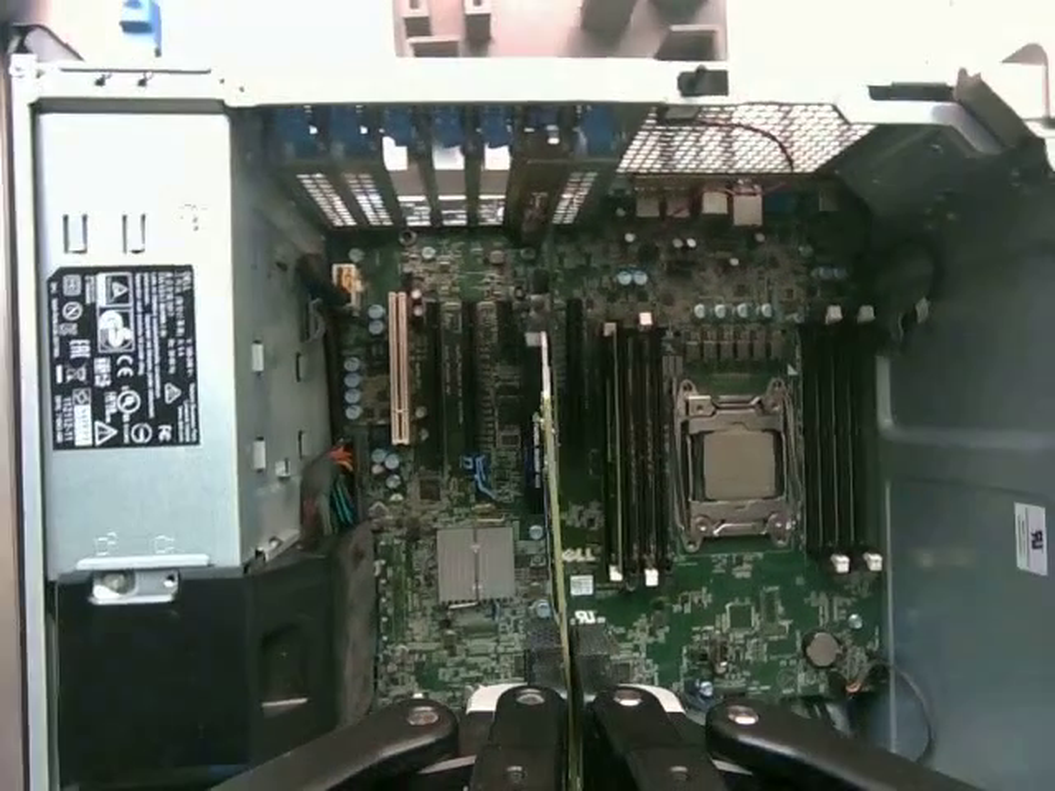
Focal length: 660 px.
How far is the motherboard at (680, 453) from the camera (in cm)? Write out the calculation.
True span ≈ 30.3 cm
Edge pixels: (355, 480), (861, 439)
Span in the image = √((861 − 355)² + (480 − 439)²) = 508 px
Distance = focal length × true span / span in the image = 660 × 30.3 / 508 = 39.4 cm
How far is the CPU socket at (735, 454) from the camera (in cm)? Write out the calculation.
True span ≈ 8.4 cm
Edge pixels: (735, 396), (735, 536)
Span in the image = 536 − 396 = 140 px
Distance = focal length × true span / span in the image = 660 × 8.4 / 140 = 39.6 cm
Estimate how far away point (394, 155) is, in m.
0.277
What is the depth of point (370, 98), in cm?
23.0
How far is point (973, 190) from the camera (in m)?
0.306
